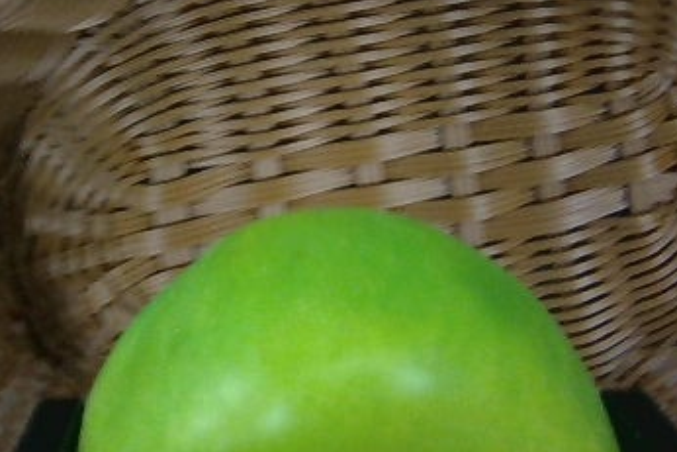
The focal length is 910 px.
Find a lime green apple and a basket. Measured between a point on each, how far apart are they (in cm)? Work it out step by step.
Lime green apple: pixel (341, 392), depth ≈ 14.1 cm
Basket: pixel (554, 16), depth ≈ 30.8 cm
Gap across the image ≈ 11.2 cm
Depth gap = 30.8 - 14.1 = 16.7 cm
Straight-line distance = √(gap across the image² + depth gap²) = √(11.2² + 16.7²) = 20.1 cm
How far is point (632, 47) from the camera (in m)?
0.313
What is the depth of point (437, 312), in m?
0.147
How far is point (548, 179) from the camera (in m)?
0.315
